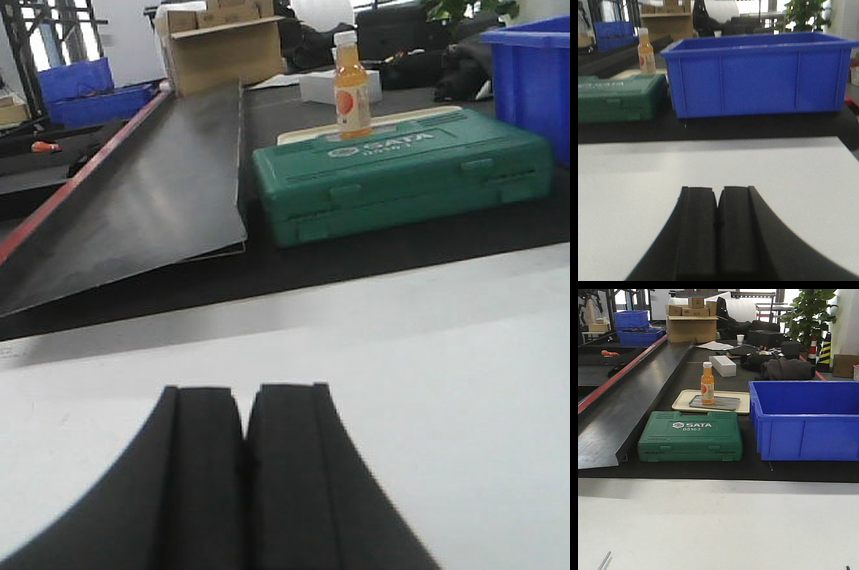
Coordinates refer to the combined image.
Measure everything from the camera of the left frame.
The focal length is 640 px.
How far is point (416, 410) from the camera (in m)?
0.505
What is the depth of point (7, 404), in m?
0.631
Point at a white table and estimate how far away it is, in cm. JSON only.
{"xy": [494, 360], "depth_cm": 55.0}
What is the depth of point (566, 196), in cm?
78.4
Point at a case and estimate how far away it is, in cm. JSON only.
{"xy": [401, 172], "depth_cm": 76.0}
